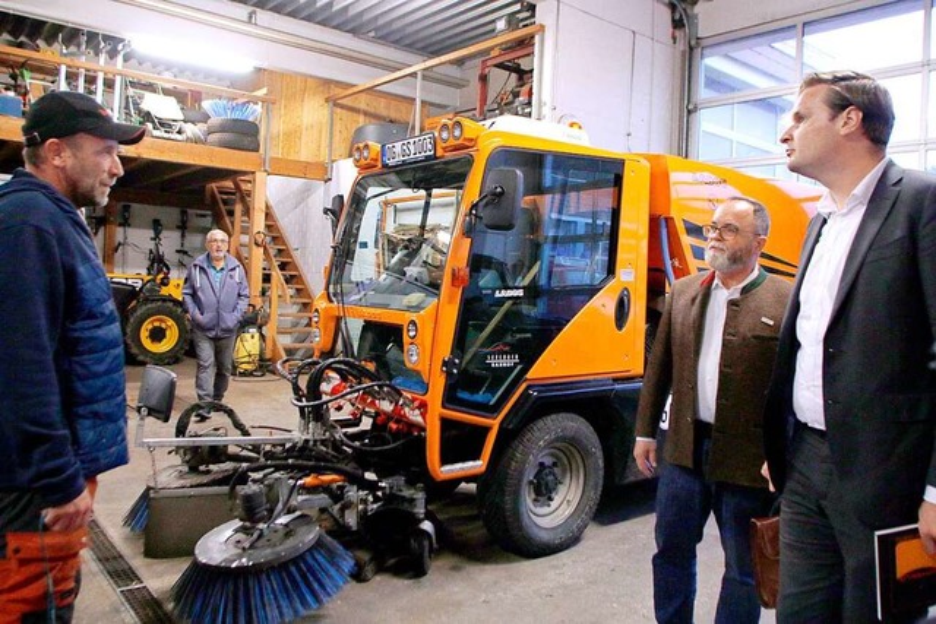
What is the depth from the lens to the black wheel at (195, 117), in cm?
938.3
